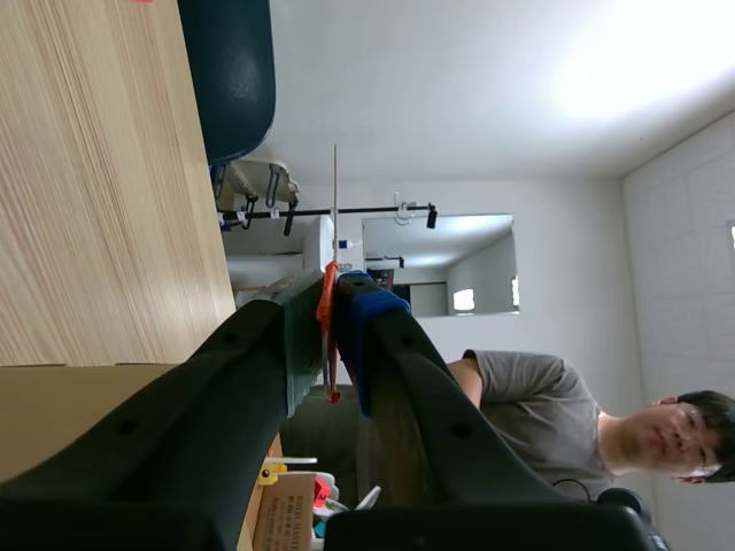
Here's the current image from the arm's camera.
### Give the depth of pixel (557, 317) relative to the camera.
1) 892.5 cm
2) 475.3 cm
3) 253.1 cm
3) 253.1 cm

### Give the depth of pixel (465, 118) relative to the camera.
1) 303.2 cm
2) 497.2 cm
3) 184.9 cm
3) 184.9 cm

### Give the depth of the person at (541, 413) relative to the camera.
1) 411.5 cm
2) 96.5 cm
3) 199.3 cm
2) 96.5 cm

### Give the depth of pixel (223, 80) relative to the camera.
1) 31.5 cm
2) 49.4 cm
2) 49.4 cm

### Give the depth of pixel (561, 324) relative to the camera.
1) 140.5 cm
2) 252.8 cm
2) 252.8 cm

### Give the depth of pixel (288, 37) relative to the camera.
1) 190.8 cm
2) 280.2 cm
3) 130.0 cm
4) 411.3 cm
3) 130.0 cm

